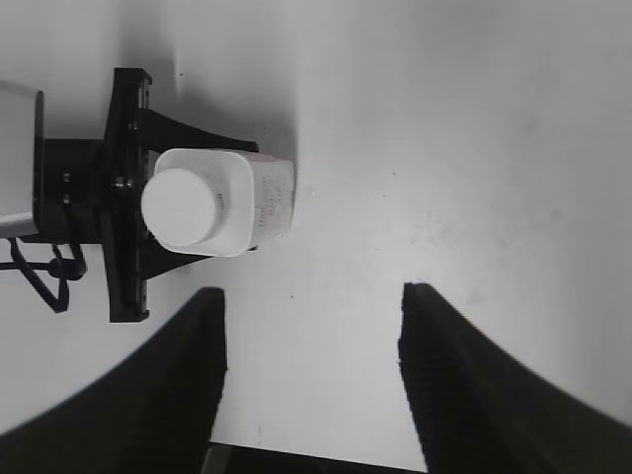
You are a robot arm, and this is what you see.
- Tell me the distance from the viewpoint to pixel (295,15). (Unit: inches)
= 12.9
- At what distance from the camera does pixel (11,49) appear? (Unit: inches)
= 14.8
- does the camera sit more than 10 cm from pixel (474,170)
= yes
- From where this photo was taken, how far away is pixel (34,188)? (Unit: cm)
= 22.7
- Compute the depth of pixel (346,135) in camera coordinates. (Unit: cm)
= 33.3
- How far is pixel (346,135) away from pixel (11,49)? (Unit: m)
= 0.269
